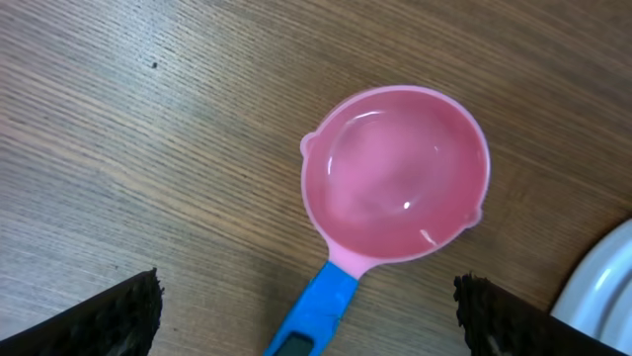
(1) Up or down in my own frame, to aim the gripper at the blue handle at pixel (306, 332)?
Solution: Down.
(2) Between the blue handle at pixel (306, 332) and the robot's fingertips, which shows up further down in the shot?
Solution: The blue handle at pixel (306, 332).
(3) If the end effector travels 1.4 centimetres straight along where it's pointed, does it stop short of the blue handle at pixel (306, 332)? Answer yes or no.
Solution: Yes.
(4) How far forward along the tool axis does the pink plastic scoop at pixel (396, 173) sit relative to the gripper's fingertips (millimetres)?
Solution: 67 millimetres.
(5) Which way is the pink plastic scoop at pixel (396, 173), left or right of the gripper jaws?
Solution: Right.
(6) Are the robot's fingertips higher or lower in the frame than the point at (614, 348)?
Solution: Higher.
